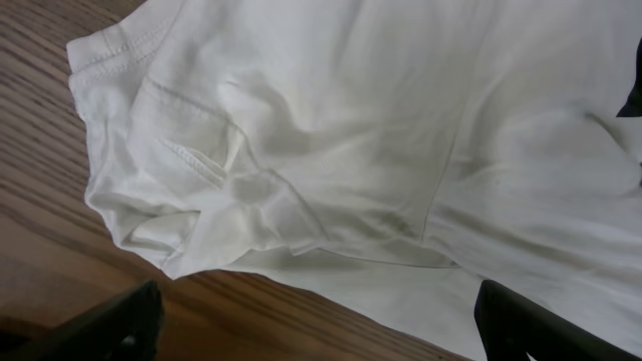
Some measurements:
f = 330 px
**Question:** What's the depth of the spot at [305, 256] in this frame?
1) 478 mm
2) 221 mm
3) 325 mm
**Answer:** 2) 221 mm

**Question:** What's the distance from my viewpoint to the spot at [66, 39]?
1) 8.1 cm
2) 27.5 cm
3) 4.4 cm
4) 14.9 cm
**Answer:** 4) 14.9 cm

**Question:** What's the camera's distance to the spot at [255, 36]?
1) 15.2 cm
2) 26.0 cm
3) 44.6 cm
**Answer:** 1) 15.2 cm

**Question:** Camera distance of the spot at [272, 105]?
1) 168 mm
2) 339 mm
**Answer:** 1) 168 mm

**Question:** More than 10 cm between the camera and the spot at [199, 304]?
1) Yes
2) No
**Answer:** 1) Yes

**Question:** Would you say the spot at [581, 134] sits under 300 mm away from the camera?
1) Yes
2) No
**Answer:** 1) Yes

